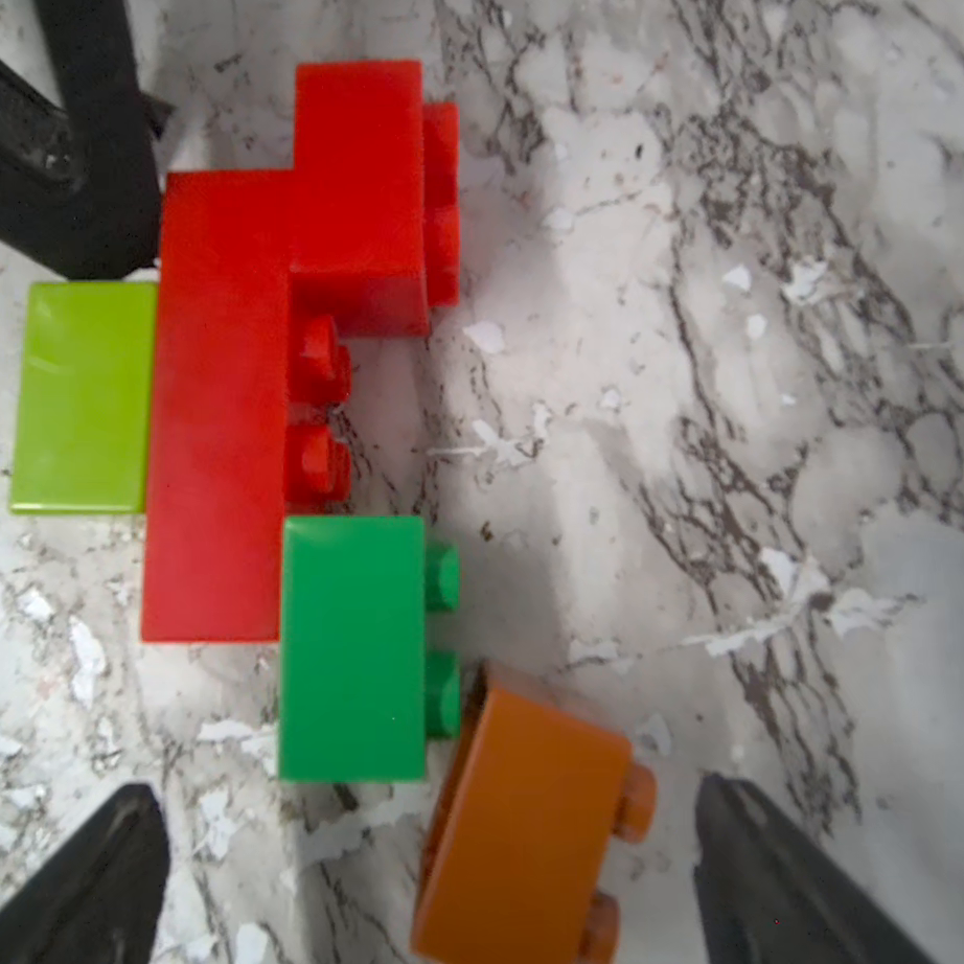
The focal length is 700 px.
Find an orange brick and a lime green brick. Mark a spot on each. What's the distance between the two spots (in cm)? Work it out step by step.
Orange brick: at (546, 787), depth ≈ 8.8 cm
Lime green brick: at (92, 321), depth ≈ 10.0 cm
Offset across the image ≈ 8.4 cm
Depth offset = 10.0 - 8.8 = 1.2 cm
Straight-line distance = √(offset across the image² + depth offset²) = √(8.4² + 1.2²) = 8.5 cm
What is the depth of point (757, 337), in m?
0.13
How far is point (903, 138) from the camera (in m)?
0.13
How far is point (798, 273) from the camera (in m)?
0.13
